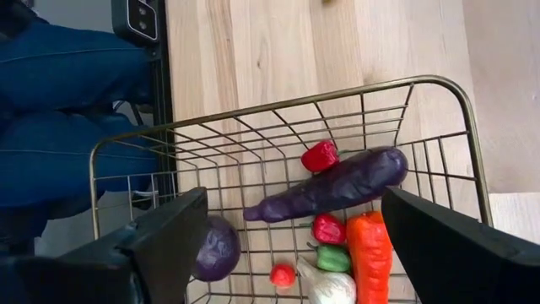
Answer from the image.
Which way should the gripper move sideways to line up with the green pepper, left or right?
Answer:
right
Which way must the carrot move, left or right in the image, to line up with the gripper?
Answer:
left
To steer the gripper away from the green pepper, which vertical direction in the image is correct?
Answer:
up
